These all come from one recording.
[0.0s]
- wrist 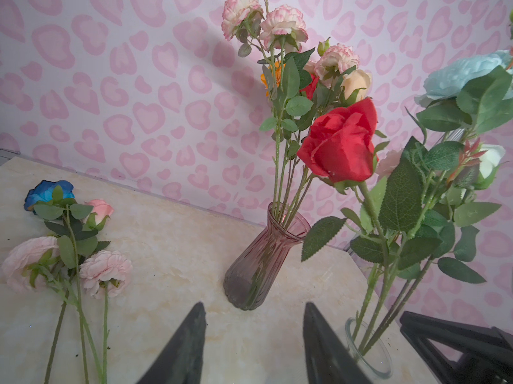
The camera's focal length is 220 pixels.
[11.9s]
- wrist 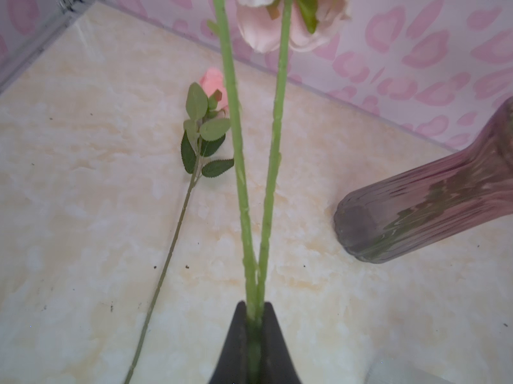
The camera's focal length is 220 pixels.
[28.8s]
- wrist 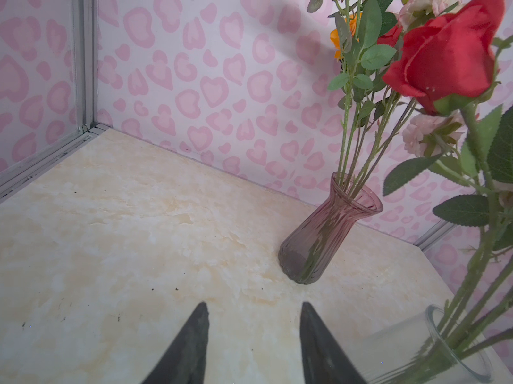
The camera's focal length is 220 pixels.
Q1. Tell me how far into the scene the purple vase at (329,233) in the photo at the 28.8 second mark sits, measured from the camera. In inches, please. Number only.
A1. 15.5

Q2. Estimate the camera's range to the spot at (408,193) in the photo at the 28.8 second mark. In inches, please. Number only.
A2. 29.1

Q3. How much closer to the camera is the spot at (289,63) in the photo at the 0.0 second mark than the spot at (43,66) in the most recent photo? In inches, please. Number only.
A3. 4.2

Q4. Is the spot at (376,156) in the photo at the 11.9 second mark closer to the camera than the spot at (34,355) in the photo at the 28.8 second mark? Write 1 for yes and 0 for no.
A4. 0

